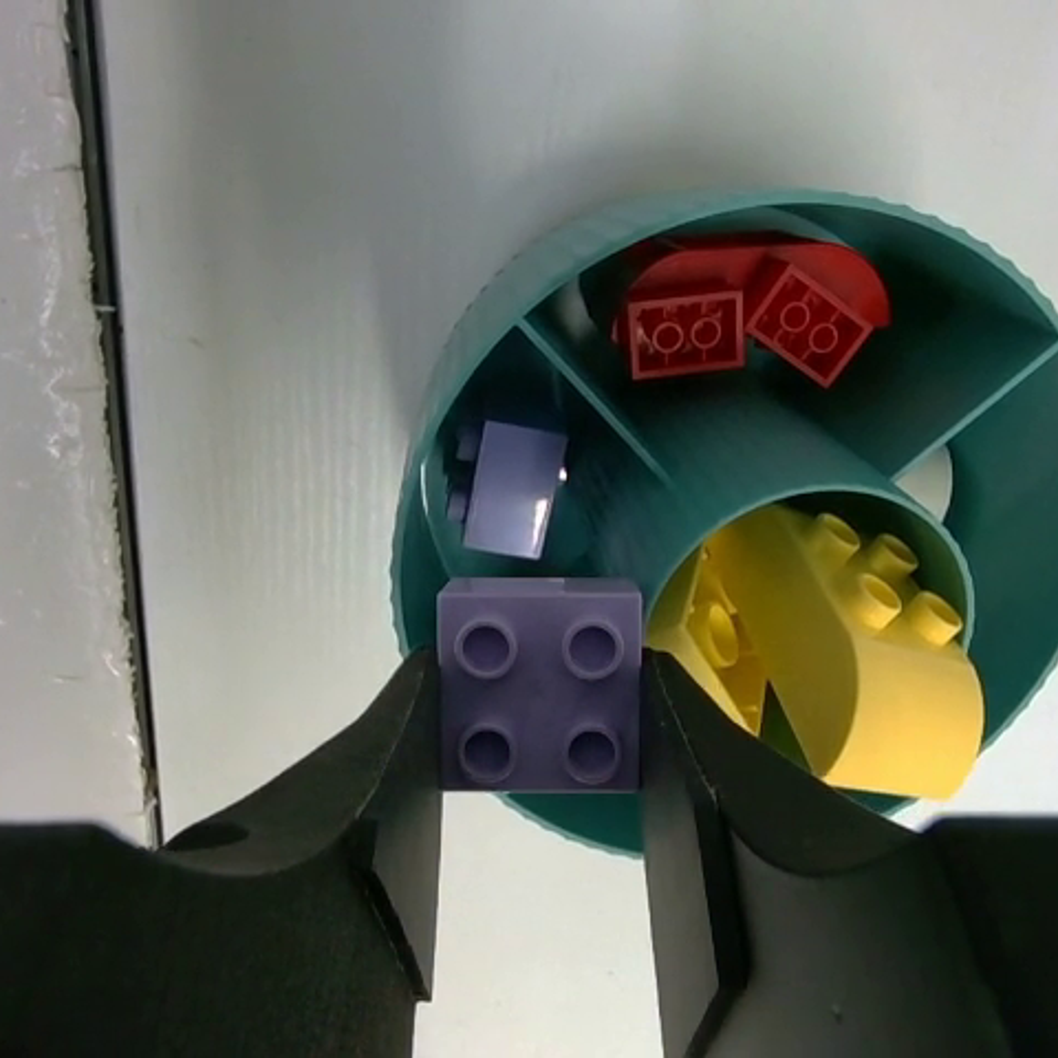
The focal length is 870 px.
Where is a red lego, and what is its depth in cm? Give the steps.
Location: (684, 331)
Opposite edges: (622, 338), (741, 325)
Apparent span = √((741 − 622)² + (338 − 325)²) = 120 px
Real span ≈ 2.4 cm
Distance = focal length × real span / apparent span = 870 × 2.4 / 120 = 17.4 cm
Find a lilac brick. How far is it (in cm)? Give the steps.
Location: (541, 655)
Opposite edges: (540, 578), (540, 790)
Apparent span = 790 − 578 = 212 px
Real span ≈ 3.2 cm
Distance = focal length × real span / apparent span = 870 × 3.2 / 212 = 13.1 cm
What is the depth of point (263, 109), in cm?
21.0
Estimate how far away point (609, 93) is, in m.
0.22
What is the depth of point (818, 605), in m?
0.15
